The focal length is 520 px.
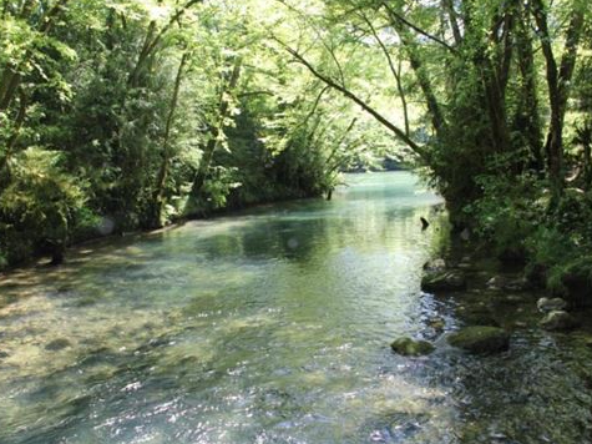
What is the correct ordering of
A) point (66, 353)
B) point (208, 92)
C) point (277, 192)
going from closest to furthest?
point (66, 353), point (208, 92), point (277, 192)

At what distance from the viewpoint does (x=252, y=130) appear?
36.4 metres

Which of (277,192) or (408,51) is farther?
(277,192)

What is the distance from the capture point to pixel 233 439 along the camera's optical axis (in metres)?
5.59

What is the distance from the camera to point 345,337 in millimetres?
8656

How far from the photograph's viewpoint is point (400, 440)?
5424 millimetres

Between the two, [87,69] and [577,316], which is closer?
[577,316]

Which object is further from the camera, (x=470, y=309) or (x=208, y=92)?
(x=208, y=92)

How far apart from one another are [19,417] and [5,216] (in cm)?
1103

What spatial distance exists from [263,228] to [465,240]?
9.56 metres

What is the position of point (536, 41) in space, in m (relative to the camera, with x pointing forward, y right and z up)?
(14.86, 6.73, 5.04)

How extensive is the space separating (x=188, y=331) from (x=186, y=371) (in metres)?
1.86

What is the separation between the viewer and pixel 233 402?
21.2ft

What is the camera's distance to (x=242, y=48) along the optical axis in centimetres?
1840

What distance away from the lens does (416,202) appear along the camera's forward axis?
34032 mm

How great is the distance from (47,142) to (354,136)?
2705cm

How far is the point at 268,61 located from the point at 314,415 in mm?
18124

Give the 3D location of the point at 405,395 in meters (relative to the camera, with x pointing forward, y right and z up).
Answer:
(6.42, 1.35, -2.15)

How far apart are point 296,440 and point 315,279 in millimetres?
7563

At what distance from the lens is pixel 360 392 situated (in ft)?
21.6

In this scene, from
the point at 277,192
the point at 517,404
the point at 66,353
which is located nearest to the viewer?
the point at 517,404

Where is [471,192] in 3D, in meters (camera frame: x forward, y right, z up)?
(17.34, 5.79, 0.96)

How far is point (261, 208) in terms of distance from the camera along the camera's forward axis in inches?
1333
